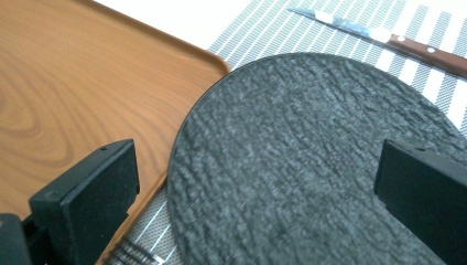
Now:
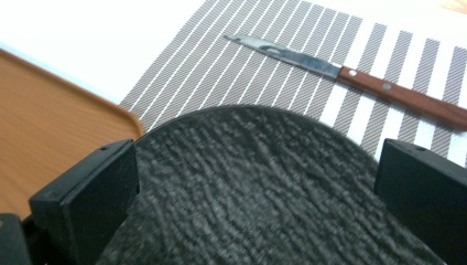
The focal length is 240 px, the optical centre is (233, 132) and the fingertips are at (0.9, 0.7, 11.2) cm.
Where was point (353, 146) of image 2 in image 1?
[405, 86]
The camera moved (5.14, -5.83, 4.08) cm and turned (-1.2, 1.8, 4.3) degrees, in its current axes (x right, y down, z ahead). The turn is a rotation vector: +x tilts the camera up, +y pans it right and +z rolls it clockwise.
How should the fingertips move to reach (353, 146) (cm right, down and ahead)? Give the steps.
Match in image 1: (405, 86)
Lens distortion: small
Corrected for the turn = (405, 86) rotated by (1.2, -1.8, -4.3) degrees = (391, 70)
Parallax in y = 70 - 146 = -76 px
Pixels from centre = 70 - 132 = -62 px
Depth = (focal length · move down - pixels from centre · move ahead) / parallax = (240 · (-5.83) - (-62) · 4.08) / (-76) = (-1399.2 - (-252.96)) / (-76) = -1146.24 / (-76) = 15.1 cm
Right of the camera = (x - centre x) · depth / focal length = (353 - 233) · 15.1 / 240 = 7.5 cm
Down from the camera = (y - centre y) · depth / focal length = (146 - 132) · 15.1 / 240 = 0.9 cm
Offset = (right, down, depth) - fingertips = (7.5, 0.9, 15.1) - (0.9, 0.7, 11.2) = (6.6, 0.2, 3.9) cm
Would closing now pinch that exact spot? no
